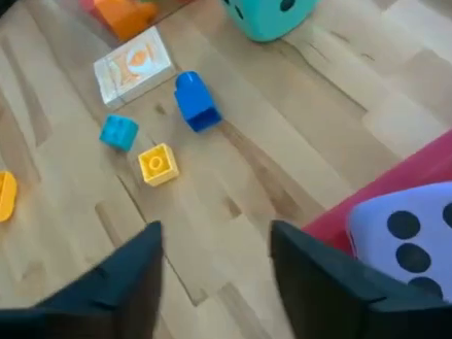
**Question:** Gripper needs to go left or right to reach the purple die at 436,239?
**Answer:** right

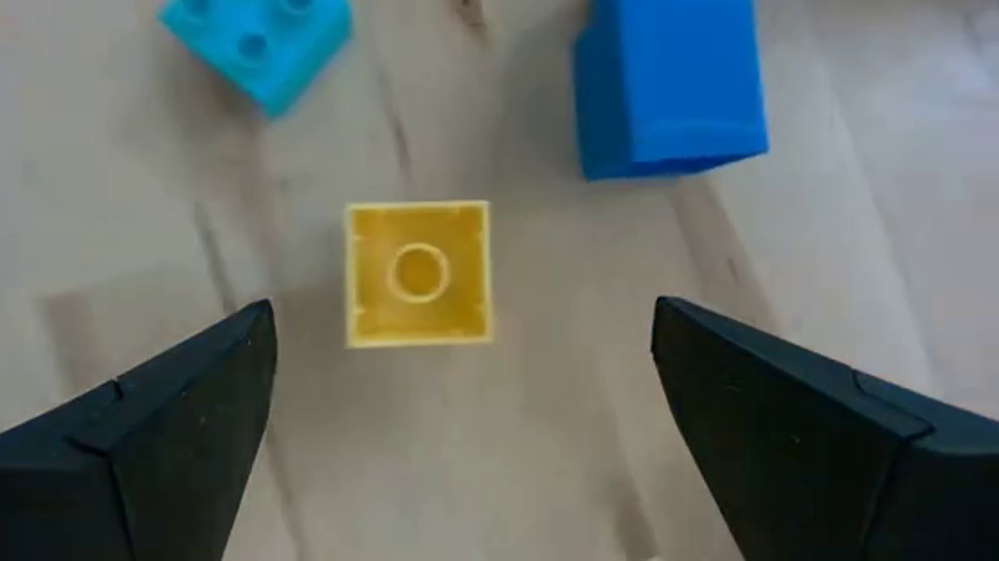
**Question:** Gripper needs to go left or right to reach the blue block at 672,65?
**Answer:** right

